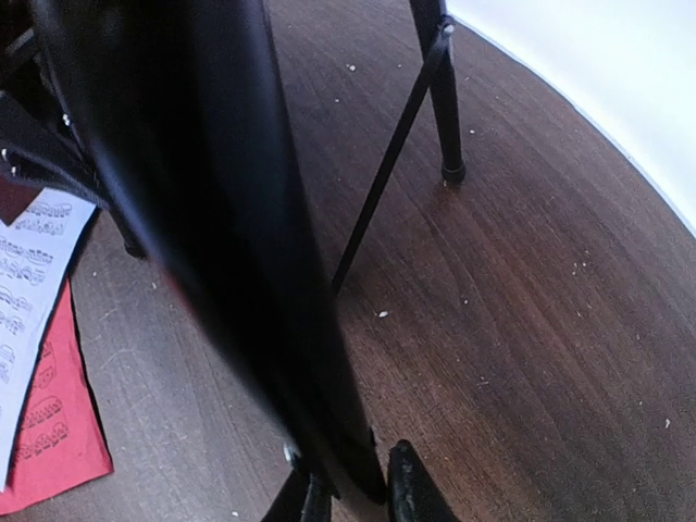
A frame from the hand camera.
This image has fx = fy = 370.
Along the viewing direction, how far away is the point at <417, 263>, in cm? 23.9 cm
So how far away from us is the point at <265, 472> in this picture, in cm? 18.2 cm
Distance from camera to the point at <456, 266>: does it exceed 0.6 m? nope
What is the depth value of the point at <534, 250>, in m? 0.241 m
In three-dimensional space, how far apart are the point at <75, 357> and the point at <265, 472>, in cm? 16.1 cm
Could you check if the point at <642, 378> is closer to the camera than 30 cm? yep
